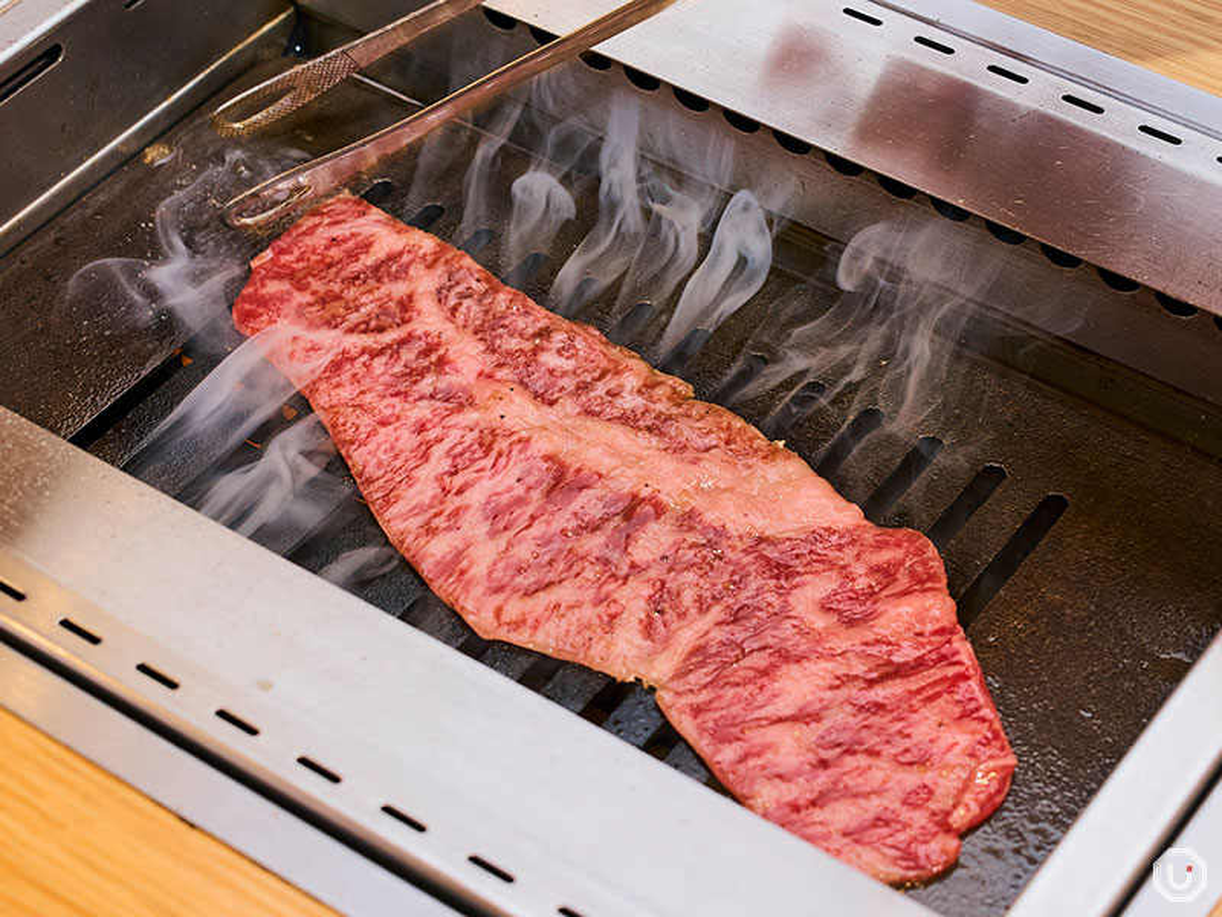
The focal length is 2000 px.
Prompt: What is the depth value of the raw red meat, in cm? A rough figure will do. Leave out the unit.
Response: 48

